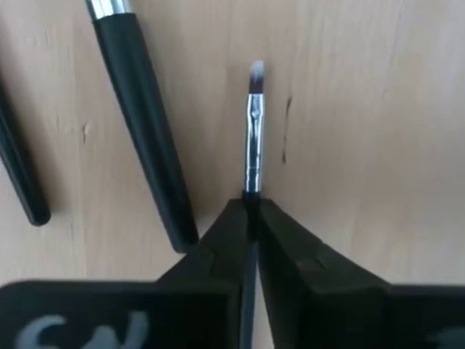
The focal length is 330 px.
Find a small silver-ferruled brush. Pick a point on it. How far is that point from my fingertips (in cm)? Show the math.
Where the fingertips would meet: at (249, 224), depth: about 10.9 cm
Small silver-ferruled brush: at (257, 72), depth: about 8.8 cm
Ahead = object depth - fingertip depth = 8.8 - 10.9 = -2.1 cm
Right of the fingertips: about 0.0 cm
Down from the fingertips: about -4.5 cm
Distance = sqrt(ahead^2 + right^2 + down^2) = sqrt((-2.1)^2 + 0.0^2 + (-4.5)^2) = 5.0 cm
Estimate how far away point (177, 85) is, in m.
0.090
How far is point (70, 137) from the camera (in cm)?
8.7
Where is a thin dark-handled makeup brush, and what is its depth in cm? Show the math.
Pixel: (123, 48)
Edges: (125, 123), (164, 110)
Apparent span = sqrt((164 - 125)^2 + (123 - 110)^2) = 41 px
Actual span: about 1.0 cm
Distance from the camera = focal length * actual span / apparent span = 330 * 1.0 / 41 = 8.0 cm
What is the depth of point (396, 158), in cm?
9.4
